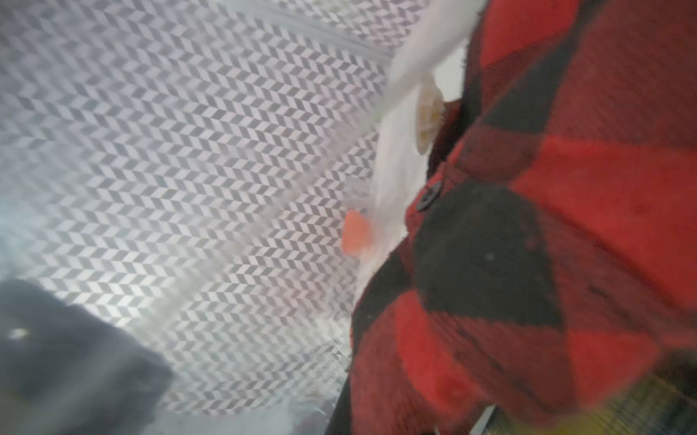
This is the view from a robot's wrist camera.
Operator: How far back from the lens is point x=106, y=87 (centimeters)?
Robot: 55.7 cm, roughly.
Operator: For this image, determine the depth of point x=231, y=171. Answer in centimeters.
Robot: 64.4 cm.
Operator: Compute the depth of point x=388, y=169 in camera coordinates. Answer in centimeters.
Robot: 54.6 cm from the camera.
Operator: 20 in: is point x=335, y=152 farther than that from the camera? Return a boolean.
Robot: true
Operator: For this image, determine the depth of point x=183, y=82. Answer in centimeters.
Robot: 59.3 cm from the camera.
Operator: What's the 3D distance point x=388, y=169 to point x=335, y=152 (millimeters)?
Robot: Looks like 216 mm.
